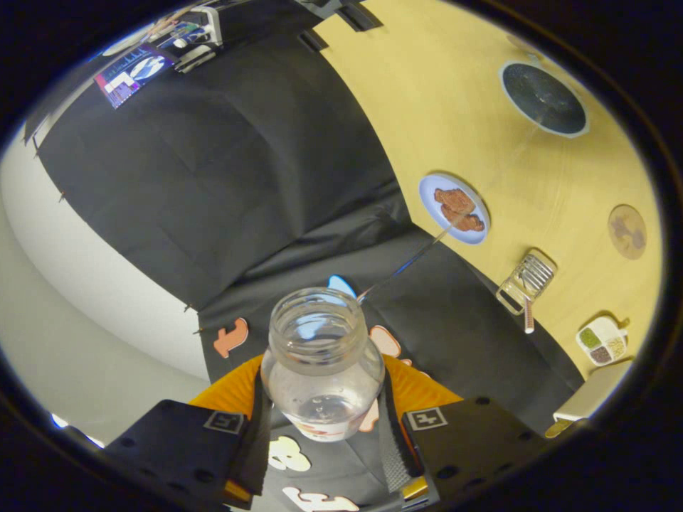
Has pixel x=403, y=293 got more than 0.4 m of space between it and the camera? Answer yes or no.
yes
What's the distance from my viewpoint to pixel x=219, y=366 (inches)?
The distance between the lens and pixel x=219, y=366 is 38.2 in.
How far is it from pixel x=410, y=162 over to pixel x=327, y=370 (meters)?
A string stretched from pixel x=410, y=162 to pixel x=327, y=370 would measure 0.549 m.
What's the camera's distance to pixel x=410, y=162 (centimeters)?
The estimated depth of pixel x=410, y=162 from the camera is 50.4 cm.
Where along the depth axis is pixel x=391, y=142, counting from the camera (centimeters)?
In camera coordinates, pixel x=391, y=142 has a depth of 49.8 cm.
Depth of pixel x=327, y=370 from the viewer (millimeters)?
From where the picture was taken, pixel x=327, y=370 is about 89 mm away.
